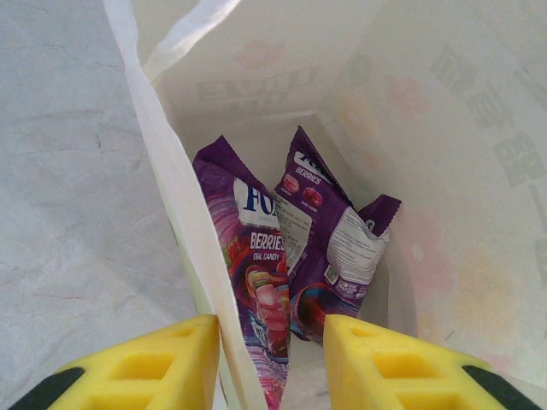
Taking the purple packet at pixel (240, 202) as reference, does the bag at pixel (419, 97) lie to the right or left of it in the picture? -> right
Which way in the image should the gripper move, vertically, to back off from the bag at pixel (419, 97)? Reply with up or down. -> down
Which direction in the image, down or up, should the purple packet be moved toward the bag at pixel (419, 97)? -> up
